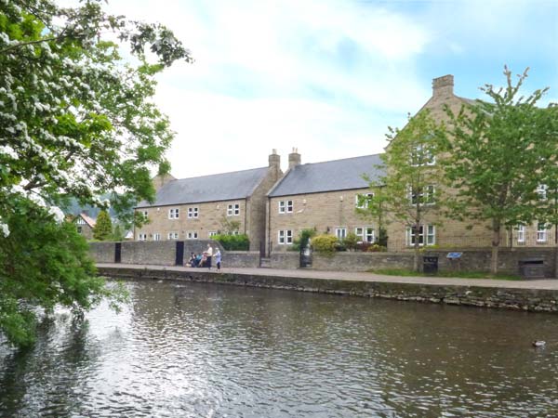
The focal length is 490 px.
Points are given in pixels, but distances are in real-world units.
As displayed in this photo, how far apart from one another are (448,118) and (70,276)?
2677 cm

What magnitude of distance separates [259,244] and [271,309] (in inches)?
1143

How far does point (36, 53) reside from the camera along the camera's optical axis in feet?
24.3

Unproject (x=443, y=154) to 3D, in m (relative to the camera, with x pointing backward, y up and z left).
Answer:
(-31.22, 3.49, -10.53)

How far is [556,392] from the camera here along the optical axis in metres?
9.27

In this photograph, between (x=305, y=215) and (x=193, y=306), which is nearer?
(x=193, y=306)

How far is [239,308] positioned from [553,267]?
17319mm

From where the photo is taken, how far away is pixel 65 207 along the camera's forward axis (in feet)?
49.4

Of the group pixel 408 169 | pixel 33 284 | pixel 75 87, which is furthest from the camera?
pixel 408 169

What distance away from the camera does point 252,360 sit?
1155 cm

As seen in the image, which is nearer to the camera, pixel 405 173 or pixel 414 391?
pixel 414 391

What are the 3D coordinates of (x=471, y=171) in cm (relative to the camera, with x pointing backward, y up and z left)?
(-2602, 201, -1032)

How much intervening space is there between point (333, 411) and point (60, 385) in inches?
210

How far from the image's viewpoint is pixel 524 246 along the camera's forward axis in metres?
28.6

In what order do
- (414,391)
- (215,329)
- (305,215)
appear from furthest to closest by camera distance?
(305,215) > (215,329) > (414,391)

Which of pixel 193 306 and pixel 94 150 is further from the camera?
pixel 193 306

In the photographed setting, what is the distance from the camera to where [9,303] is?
10680mm

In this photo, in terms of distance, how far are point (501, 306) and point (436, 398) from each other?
1241cm

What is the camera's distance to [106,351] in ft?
40.8

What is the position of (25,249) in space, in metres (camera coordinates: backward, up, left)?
(-11.02, -0.92, 5.74)

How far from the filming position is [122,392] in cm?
921

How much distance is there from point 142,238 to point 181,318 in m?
44.4

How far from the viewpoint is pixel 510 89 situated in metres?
25.5
